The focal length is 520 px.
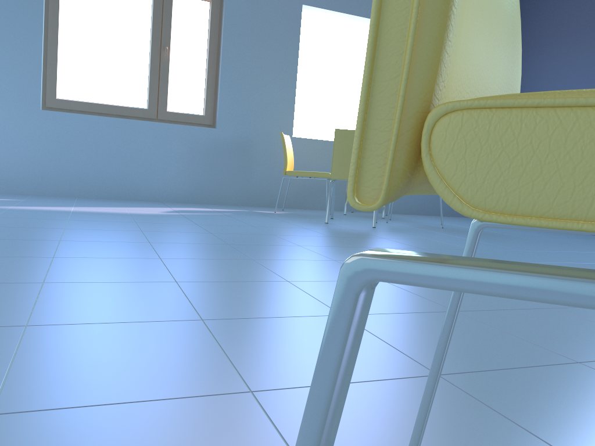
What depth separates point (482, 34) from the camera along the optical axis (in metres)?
0.33

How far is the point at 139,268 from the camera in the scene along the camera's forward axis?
1670 millimetres

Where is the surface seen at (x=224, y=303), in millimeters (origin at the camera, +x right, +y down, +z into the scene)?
(-187, 206, 1318)

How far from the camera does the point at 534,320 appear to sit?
1.39 metres

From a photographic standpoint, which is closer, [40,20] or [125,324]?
[125,324]

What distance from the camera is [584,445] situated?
712 millimetres

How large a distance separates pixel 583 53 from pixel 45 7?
4833 mm

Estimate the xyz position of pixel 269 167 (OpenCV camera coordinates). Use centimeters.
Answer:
(-27, -54, 503)

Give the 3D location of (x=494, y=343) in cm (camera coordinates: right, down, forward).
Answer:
(44, 27, 115)

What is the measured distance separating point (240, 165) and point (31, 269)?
3470 mm

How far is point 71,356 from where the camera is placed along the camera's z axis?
0.89 metres

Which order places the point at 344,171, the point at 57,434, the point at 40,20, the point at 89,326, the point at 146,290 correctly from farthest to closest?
the point at 40,20
the point at 344,171
the point at 146,290
the point at 89,326
the point at 57,434

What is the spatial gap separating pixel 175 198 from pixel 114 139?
2.39ft

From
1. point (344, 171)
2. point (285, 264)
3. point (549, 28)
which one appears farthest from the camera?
point (549, 28)

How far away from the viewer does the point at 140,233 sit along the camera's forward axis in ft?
8.26

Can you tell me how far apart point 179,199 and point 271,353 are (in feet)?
12.9

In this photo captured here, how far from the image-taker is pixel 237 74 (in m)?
4.82

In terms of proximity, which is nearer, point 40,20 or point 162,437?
point 162,437

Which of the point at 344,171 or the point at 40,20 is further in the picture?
the point at 40,20

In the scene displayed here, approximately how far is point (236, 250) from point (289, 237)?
2.08ft

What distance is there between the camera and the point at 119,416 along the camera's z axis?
2.27ft

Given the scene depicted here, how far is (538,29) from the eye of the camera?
5.39 m

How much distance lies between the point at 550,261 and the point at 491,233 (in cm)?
146
